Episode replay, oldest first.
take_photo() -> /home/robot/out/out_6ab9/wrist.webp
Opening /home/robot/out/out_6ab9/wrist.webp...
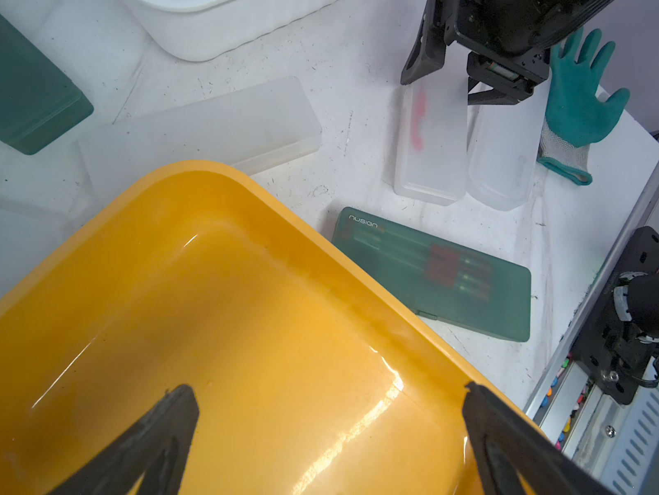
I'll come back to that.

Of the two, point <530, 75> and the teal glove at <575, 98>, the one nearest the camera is point <530, 75>.
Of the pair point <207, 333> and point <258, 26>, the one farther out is point <258, 26>.
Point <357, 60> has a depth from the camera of 0.32 m.
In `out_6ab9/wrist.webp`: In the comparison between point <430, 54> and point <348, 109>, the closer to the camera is point <430, 54>.
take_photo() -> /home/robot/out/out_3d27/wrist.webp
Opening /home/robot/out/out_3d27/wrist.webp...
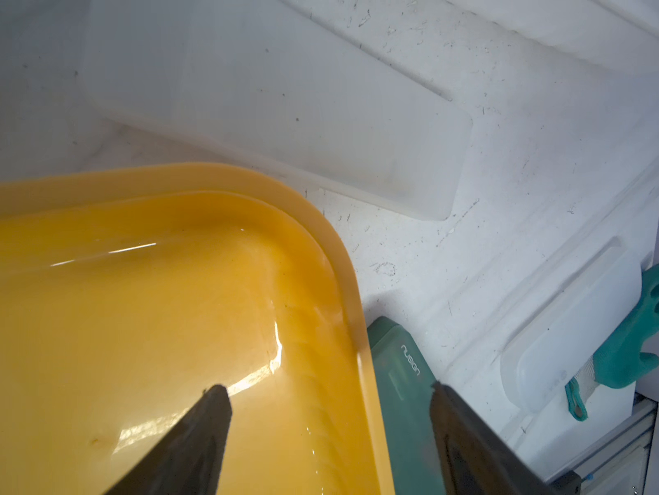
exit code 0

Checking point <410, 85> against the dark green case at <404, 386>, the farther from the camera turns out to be the dark green case at <404, 386>.
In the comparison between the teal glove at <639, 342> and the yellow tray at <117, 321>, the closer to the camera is the yellow tray.
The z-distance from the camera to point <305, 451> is 0.19 m.
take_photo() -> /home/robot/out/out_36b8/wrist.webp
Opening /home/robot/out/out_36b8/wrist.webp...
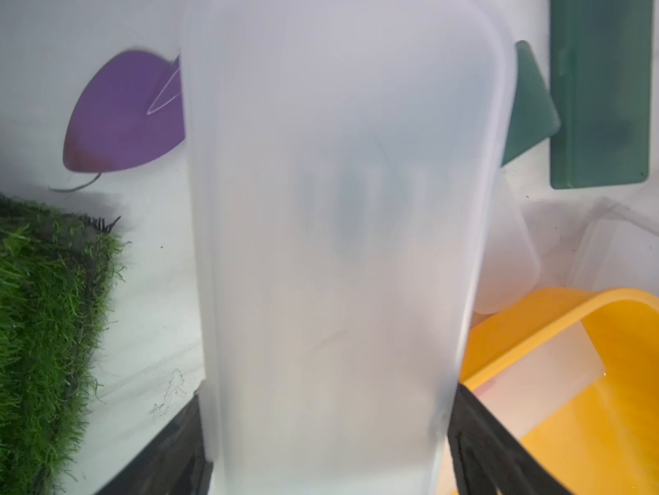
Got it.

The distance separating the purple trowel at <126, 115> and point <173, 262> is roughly 0.11 m.
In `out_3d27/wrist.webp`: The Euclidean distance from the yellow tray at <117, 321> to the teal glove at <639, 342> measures 0.53 m.
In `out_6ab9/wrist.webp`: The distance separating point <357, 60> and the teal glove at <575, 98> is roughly 0.29 m.
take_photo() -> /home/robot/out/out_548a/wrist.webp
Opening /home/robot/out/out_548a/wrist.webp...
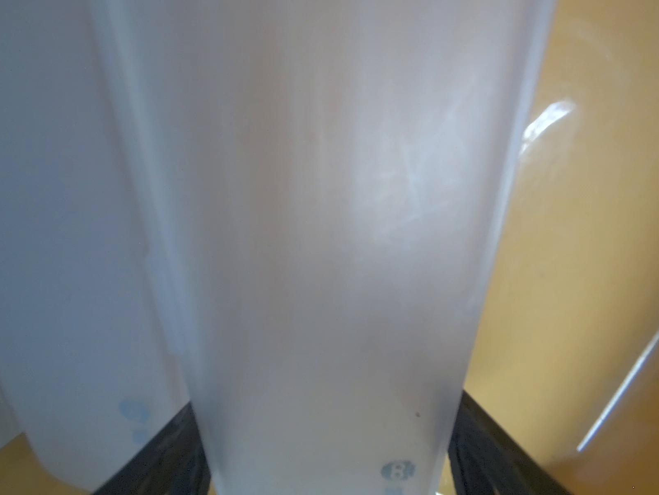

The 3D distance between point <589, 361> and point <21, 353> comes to 0.19 m.
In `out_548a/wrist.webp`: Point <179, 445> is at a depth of 0.07 m.
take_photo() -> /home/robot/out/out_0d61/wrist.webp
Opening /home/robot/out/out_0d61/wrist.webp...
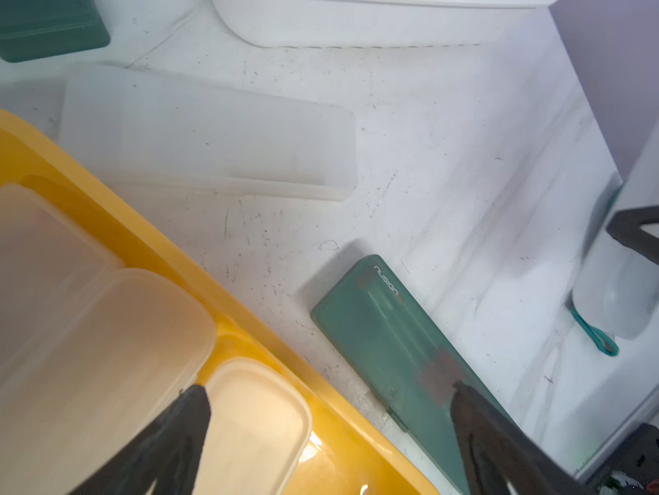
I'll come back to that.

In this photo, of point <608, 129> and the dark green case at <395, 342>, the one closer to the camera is the dark green case at <395, 342>.
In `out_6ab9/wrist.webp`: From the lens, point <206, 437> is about 0.21 m away.
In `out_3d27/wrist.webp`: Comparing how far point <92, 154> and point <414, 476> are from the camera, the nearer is point <92, 154>.
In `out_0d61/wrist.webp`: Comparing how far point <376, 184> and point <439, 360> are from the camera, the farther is point <376, 184>.
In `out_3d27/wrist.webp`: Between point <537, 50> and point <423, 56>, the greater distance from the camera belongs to point <537, 50>.
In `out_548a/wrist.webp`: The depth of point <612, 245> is 0.07 m.
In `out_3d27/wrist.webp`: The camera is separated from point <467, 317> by 0.24 m.
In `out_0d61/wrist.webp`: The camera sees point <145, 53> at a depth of 0.22 m.
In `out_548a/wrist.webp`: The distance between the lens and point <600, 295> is 0.08 m.
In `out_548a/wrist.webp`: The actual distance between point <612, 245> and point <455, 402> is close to 0.06 m.
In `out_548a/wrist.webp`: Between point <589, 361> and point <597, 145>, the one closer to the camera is point <597, 145>.
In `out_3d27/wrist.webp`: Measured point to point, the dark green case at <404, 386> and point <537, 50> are 0.27 m apart.
